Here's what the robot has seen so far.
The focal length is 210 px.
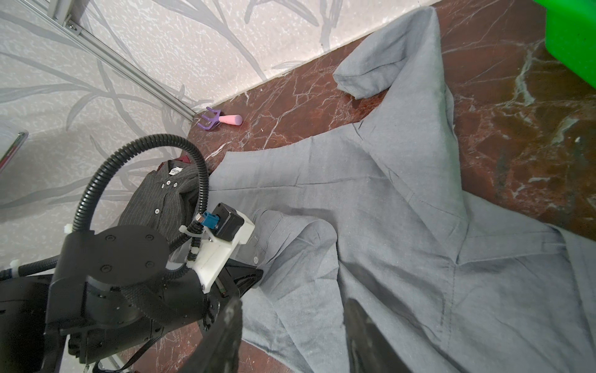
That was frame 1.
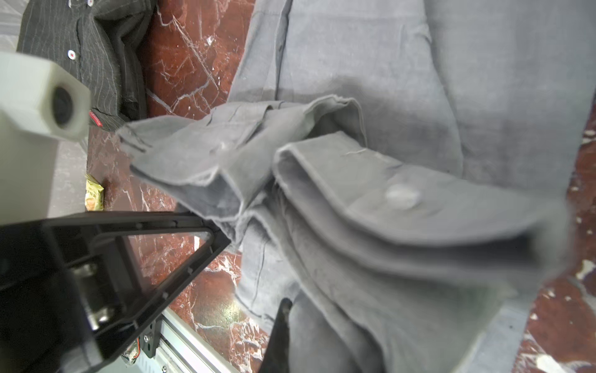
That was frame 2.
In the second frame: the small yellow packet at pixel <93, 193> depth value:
40.6 cm
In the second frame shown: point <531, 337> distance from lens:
11.9 cm
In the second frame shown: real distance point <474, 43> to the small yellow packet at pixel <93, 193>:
56.8 cm
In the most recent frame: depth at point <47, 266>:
8.7 cm
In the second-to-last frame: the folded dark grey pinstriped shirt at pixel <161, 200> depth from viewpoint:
54.8 cm
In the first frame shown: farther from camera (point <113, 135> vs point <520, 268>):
point <113, 135>
